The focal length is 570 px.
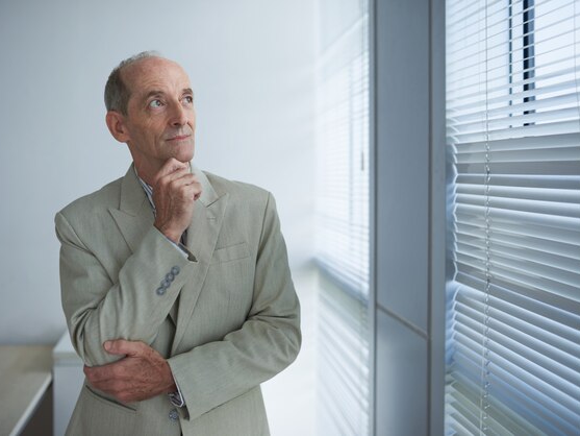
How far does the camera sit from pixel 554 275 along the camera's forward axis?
3.45ft

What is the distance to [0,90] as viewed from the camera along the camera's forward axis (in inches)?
118

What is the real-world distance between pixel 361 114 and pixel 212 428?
1389 millimetres

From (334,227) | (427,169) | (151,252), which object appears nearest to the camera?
(151,252)

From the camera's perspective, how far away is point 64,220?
54.0 inches

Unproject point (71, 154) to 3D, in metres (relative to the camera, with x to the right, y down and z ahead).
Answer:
(-1.17, -0.34, 3.05)

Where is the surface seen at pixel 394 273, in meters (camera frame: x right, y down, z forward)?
(0.33, 0.18, 1.82)

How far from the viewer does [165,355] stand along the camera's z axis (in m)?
1.38

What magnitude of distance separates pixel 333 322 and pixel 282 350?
147 cm

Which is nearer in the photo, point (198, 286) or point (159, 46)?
point (198, 286)

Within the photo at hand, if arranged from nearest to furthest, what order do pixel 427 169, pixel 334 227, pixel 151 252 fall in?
1. pixel 151 252
2. pixel 427 169
3. pixel 334 227

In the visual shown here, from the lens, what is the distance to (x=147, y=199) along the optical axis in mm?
1413

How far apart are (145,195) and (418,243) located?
76 cm

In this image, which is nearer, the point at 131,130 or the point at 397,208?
the point at 131,130

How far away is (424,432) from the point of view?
1614 mm

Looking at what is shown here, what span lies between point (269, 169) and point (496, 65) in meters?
1.97

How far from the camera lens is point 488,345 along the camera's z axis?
1.27 m

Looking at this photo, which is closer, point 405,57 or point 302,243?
point 405,57

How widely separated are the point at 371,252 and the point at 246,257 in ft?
2.33

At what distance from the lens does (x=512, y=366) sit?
1.19 meters

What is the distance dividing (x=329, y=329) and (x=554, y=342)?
1.92m

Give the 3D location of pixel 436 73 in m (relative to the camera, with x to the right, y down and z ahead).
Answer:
(0.38, -0.37, 1.48)

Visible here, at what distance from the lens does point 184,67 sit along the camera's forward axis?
122 inches
